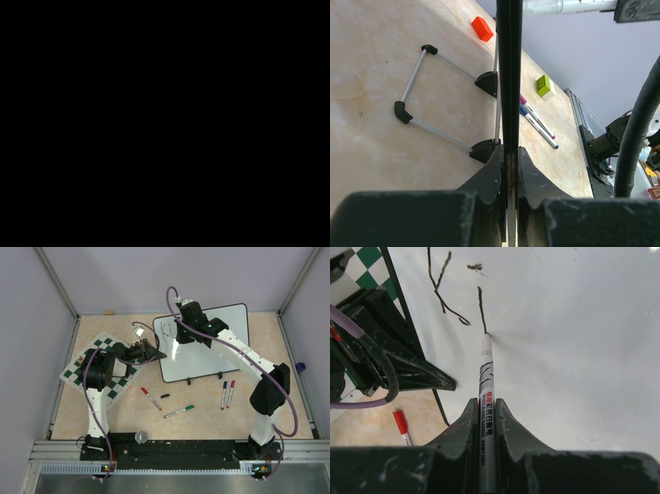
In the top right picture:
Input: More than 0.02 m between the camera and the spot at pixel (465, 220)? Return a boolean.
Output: true
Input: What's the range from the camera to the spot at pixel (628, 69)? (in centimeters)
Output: around 78.0 cm
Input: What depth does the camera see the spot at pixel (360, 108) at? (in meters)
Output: around 0.218 m
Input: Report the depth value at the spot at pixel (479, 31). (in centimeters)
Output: around 51.4 cm
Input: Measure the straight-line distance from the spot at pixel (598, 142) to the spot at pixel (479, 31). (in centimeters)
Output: around 42.1 cm
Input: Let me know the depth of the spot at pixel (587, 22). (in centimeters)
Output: around 70.1 cm
